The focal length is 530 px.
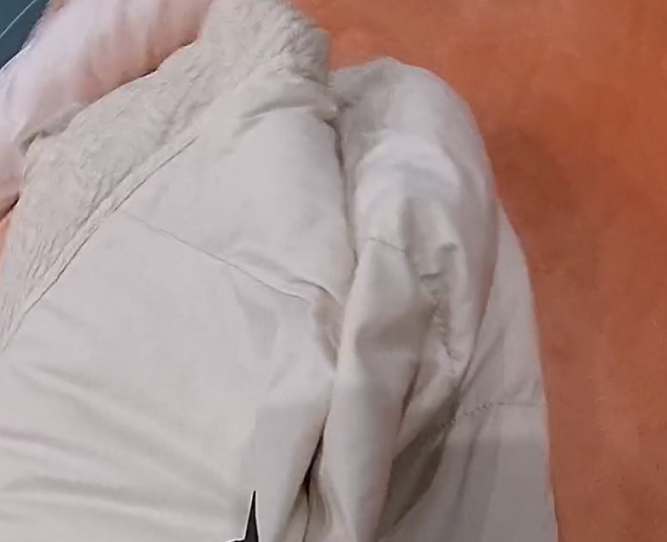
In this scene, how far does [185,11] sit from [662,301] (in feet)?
2.742

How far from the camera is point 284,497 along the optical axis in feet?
0.296

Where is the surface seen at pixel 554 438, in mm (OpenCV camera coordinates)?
(85, 60, 181)

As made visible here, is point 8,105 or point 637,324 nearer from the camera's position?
point 637,324

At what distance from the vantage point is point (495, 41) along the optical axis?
0.362 meters

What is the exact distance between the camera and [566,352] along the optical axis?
7.86 inches

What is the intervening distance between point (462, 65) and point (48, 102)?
0.831 meters

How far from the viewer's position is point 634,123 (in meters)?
0.250

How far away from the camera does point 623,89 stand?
0.269m

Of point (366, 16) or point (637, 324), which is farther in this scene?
point (366, 16)

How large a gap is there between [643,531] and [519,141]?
0.216m

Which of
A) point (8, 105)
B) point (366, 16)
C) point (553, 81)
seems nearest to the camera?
point (553, 81)

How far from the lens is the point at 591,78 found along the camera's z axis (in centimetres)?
28.7

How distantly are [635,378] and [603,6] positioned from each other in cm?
29.8

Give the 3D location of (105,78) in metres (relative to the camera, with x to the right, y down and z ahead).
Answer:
(-0.403, -0.370, 0.862)

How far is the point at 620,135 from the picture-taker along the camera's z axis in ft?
0.821

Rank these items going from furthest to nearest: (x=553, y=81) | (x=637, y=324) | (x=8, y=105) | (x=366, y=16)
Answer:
(x=8, y=105)
(x=366, y=16)
(x=553, y=81)
(x=637, y=324)

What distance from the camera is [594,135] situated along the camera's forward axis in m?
0.260

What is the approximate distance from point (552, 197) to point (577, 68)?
0.378ft

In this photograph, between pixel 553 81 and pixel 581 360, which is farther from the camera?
pixel 553 81

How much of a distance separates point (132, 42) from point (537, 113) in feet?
2.512

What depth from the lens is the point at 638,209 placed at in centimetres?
22.0

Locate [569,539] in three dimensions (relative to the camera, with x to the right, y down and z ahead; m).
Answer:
(0.085, 0.089, 0.154)
